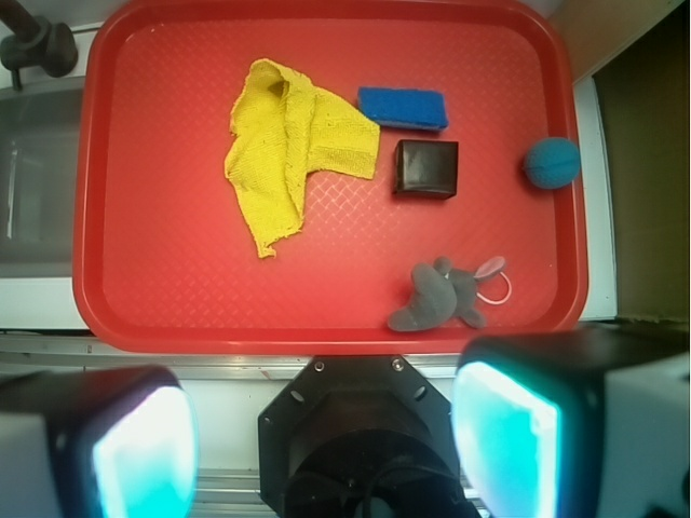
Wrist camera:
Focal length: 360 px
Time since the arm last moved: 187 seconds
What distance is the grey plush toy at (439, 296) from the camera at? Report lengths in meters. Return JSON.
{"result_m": 0.242}

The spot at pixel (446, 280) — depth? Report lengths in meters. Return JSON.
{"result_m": 0.247}

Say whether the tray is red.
Yes, it is red.

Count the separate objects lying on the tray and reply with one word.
Five

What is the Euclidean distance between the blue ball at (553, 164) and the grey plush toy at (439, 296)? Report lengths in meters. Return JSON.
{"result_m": 0.139}

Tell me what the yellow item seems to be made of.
It seems to be made of soft, textured fabric.

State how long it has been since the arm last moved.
187 seconds

